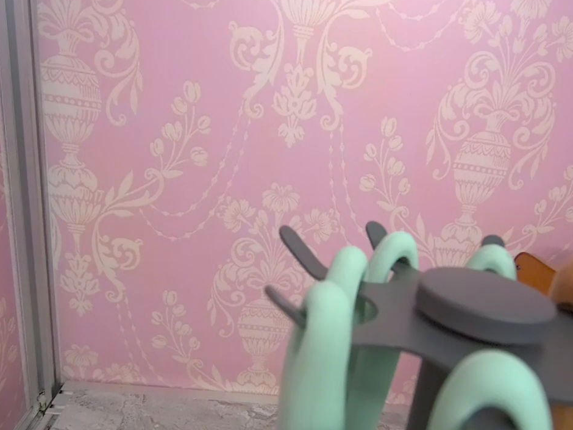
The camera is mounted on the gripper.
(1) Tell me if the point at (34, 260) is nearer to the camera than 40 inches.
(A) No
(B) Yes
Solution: B
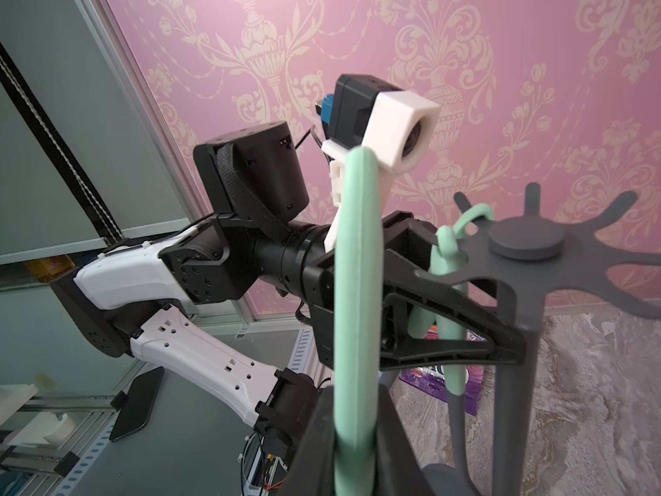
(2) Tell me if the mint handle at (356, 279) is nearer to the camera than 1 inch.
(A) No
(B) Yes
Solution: A
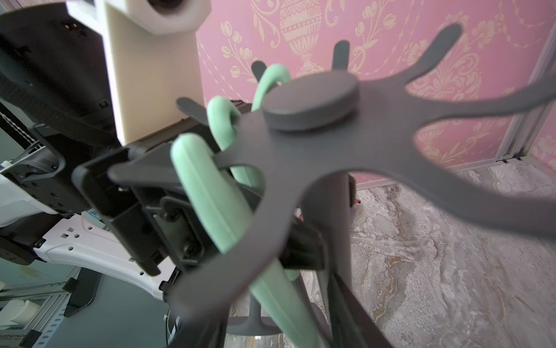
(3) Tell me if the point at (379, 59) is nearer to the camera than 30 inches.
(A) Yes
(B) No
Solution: A
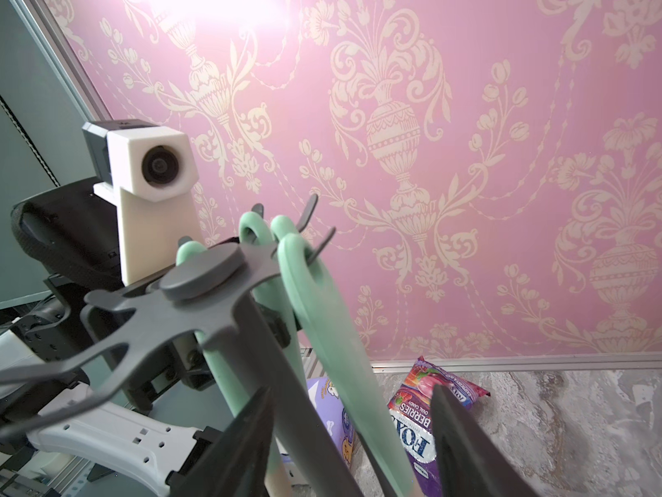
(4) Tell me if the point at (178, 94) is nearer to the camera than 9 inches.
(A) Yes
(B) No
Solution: B
